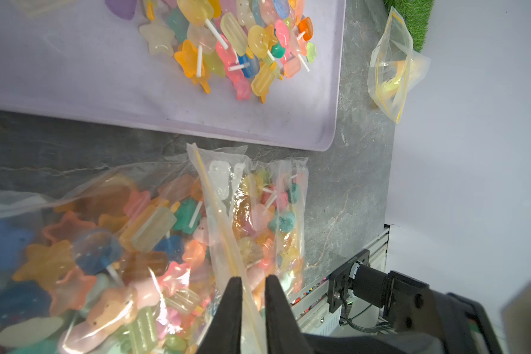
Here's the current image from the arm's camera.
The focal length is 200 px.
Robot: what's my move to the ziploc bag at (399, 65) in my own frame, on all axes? Right by 26cm, up by 9cm, forward by 32cm.
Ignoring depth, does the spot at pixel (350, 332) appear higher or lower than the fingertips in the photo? Lower.
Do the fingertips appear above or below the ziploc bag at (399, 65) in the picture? Below.
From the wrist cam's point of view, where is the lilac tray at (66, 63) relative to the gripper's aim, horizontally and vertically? Left by 9cm, up by 9cm.
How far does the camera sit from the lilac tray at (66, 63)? 10cm.
